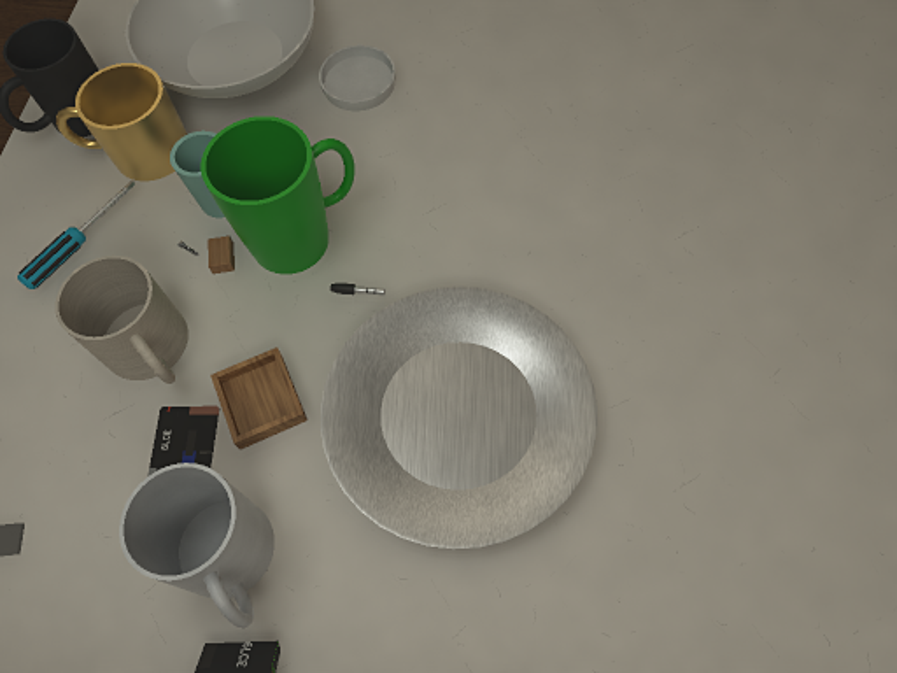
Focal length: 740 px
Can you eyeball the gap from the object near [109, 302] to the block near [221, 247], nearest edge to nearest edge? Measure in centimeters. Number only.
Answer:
4.9
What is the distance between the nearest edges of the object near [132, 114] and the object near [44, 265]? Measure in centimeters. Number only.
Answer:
0.8
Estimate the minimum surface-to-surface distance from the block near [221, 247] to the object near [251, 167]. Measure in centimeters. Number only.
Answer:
1.6
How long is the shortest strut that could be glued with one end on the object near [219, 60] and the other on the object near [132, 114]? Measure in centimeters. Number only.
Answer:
0.7
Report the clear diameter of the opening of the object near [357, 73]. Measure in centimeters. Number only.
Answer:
7.9
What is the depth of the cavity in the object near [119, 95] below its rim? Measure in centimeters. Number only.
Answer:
7.9
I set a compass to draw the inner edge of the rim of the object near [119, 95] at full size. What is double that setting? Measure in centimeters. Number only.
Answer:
7.7
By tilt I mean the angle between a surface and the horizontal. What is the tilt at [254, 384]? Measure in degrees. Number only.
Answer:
0
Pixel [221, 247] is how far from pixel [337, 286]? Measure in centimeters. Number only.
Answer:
12.3
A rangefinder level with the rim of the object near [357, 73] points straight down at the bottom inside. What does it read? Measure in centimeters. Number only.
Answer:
1.3
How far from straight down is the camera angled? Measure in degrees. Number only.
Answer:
26
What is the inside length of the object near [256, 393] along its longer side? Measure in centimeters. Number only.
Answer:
6.0
